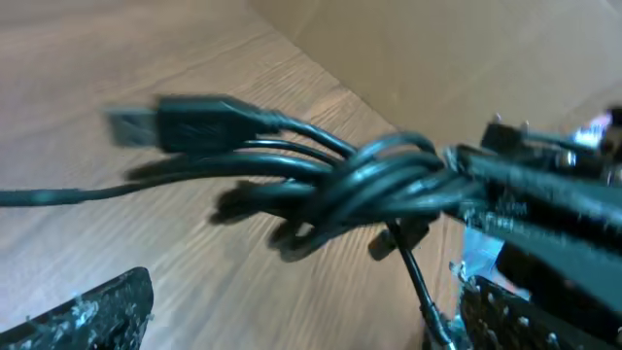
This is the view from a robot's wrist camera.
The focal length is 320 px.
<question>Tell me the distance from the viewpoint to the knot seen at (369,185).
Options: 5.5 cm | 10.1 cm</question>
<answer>10.1 cm</answer>
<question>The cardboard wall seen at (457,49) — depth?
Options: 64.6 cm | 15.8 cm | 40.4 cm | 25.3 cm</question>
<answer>64.6 cm</answer>
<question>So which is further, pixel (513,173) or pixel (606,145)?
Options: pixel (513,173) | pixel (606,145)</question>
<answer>pixel (606,145)</answer>
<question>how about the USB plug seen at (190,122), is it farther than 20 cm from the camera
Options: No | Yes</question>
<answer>No</answer>
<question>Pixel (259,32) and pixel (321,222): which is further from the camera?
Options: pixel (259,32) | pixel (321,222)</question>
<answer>pixel (259,32)</answer>
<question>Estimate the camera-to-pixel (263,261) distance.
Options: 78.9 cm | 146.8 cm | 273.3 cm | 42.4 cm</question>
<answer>42.4 cm</answer>
